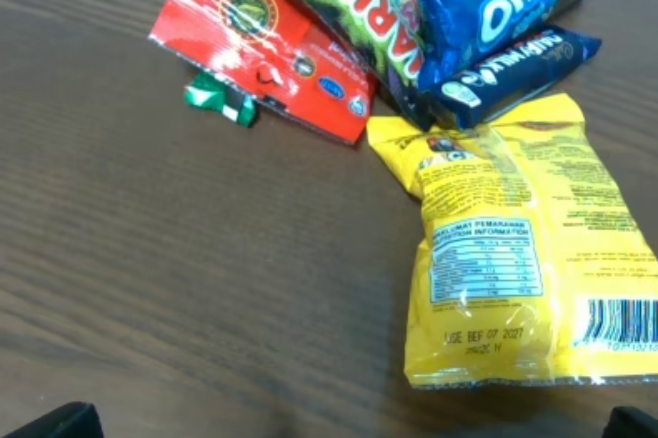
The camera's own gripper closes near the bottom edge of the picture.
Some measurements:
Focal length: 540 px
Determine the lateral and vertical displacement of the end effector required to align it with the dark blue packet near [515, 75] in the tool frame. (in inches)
Shift 3.5 inches to the right and 1.0 inches up.
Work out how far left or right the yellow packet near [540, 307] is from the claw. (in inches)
Around 2.7 inches to the right.
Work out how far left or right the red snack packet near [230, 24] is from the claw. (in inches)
Around 2.2 inches to the left.
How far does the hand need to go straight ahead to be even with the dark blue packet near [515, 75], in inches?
8.9 inches or so.
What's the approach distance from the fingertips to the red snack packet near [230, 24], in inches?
Roughly 8.4 inches.
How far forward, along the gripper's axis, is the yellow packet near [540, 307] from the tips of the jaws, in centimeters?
Around 9.2 centimeters to go.
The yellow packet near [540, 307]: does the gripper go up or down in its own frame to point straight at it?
To aim directly at the yellow packet near [540, 307], the end effector must shift, in its own frame, down.
